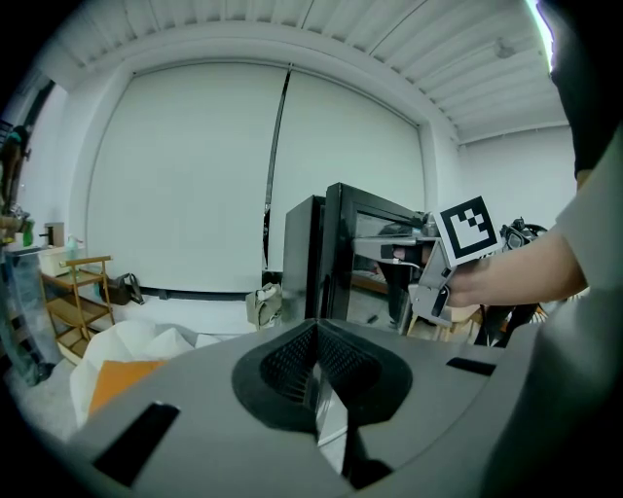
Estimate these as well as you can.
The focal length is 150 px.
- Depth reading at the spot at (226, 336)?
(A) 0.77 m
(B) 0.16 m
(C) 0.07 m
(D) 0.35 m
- (A) 0.77 m
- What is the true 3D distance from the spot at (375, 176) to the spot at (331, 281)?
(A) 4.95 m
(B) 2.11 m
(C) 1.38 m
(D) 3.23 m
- (C) 1.38 m
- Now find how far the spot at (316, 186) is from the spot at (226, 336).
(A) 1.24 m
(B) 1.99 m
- (A) 1.24 m
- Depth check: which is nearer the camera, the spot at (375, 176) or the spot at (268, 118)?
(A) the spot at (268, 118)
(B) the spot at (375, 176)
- (A) the spot at (268, 118)
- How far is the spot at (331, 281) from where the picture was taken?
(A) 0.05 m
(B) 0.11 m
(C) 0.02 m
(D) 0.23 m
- (D) 0.23 m
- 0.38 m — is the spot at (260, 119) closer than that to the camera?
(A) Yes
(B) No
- (B) No
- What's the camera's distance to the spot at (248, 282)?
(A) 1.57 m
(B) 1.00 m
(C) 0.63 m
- (B) 1.00 m
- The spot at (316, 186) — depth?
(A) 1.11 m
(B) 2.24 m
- (A) 1.11 m
